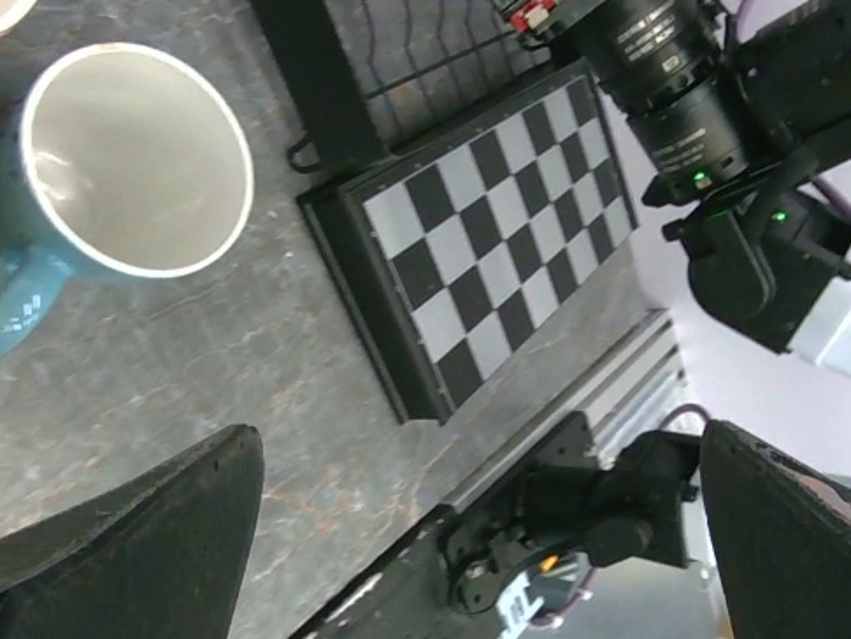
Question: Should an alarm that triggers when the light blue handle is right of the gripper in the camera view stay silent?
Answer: yes

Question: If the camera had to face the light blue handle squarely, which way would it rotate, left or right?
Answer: left

